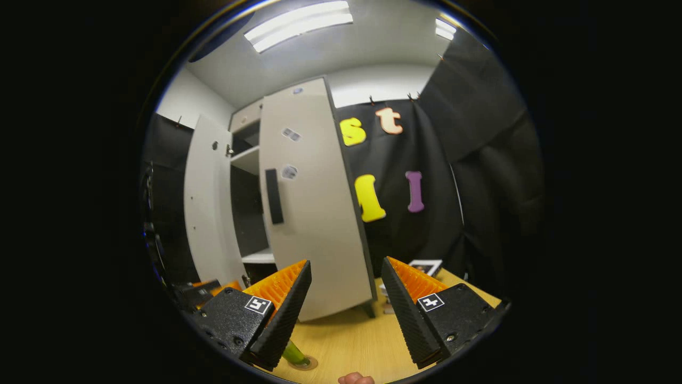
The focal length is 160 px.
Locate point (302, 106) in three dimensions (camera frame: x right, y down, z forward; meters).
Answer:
(-0.130, -0.377, 0.431)

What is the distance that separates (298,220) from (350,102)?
1.09 m

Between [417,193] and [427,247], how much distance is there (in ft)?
1.36

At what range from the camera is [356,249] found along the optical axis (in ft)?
1.30

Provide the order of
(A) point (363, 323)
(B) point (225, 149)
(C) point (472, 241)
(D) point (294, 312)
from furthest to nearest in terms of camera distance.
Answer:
(C) point (472, 241) > (B) point (225, 149) > (A) point (363, 323) > (D) point (294, 312)

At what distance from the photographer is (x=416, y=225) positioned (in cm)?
92.9

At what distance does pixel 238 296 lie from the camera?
65 millimetres

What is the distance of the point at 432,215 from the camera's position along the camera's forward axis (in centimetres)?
91.4

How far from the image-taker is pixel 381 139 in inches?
36.96

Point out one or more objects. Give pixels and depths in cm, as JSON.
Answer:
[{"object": "book", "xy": [423, 265], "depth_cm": 50.5}]

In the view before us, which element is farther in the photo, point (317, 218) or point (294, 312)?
point (317, 218)

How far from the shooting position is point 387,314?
387mm

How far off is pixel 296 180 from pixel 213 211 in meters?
0.39

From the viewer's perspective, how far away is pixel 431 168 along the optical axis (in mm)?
905

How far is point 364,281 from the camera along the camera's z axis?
0.39 metres

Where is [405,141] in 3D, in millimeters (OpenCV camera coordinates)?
(425, -478, 924)

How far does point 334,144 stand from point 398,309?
1.420 ft

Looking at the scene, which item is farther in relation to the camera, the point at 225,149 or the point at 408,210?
the point at 408,210
